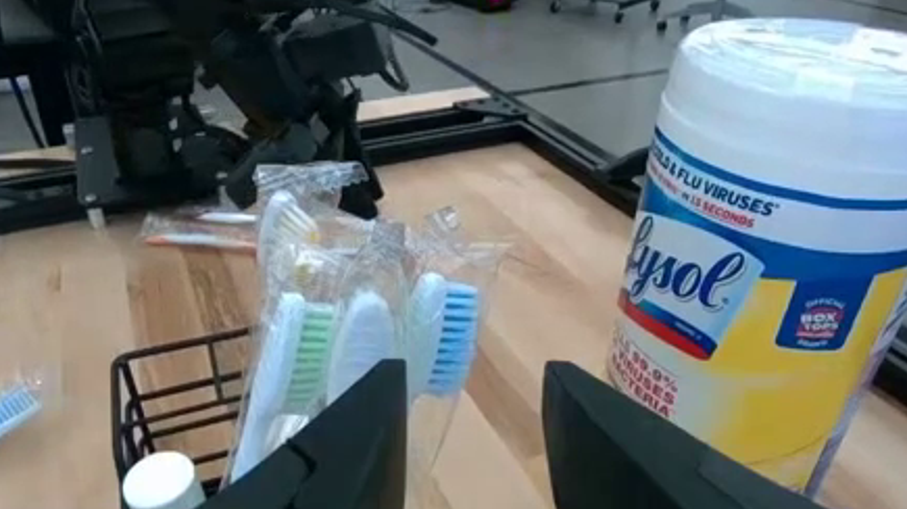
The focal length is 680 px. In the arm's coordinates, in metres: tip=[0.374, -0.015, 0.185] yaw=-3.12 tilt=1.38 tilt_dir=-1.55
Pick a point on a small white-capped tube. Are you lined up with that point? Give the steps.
Small white-capped tube: at (161, 487)
Where the gripper would land if it went straight down: below the picture
Gap right in the picture ~ -0.091 m
Gap up in the picture ~ 0.063 m
Picture right, in the arm's axes = (cos(yaw), sin(yaw)) = (cos(-3.12), sin(-3.12)) = (-1.000, -0.022)
Picture up, in the arm's axes = (-sin(yaw), cos(yaw)) = (0.022, -1.000)
Move = gap right * picture right + gap up * picture up = -0.091 * (-1.000, -0.022) + 0.063 * (0.022, -1.000) = (0.092, -0.061) m
New position = tip + move = (0.374, -0.015) + (0.092, -0.061) = (0.466, -0.076) m
Length of the move = sqrt(0.092**2 + (-0.061)**2) = 0.110 m
Lined up (within 0.02 m)? 0.110 >= 0.02, so no
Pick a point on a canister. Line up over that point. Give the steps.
Canister: at (807, 249)
Where the gripper would land if it went straight down: below the picture
Gap right in the picture ~ 0.120 m
Gap up in the picture ~ 0.111 m
Picture right, in the arm's axes = (cos(yaw), sin(yaw)) = (cos(-3.12), sin(-3.12)) = (-1.000, -0.022)
Picture up, in the arm's axes = (-sin(yaw), cos(yaw)) = (0.022, -1.000)
Move = gap right * picture right + gap up * picture up = 0.120 * (-1.000, -0.022) + 0.111 * (0.022, -1.000) = (-0.118, -0.114) m
New position = tip + move = (0.374, -0.015) + (-0.118, -0.114) = (0.256, -0.129) m
Length of the move = sqrt((-0.118)**2 + (-0.114)**2) = 0.164 m
Lined up to begin with (within 0.02 m)? 0.164 >= 0.02, so no
